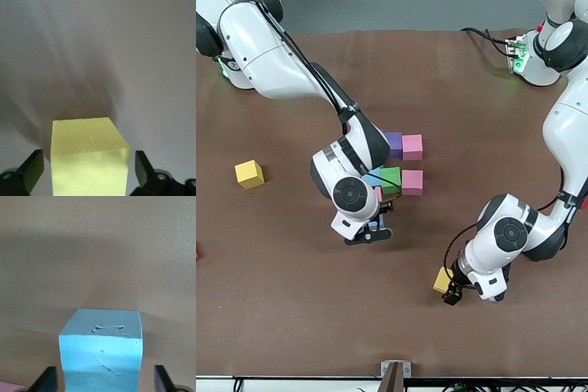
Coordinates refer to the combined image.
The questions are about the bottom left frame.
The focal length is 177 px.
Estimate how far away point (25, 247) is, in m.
0.165
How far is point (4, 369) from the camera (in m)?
0.211
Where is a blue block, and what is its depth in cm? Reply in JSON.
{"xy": [100, 355], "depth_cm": 12.5}
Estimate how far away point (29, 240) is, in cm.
16.3
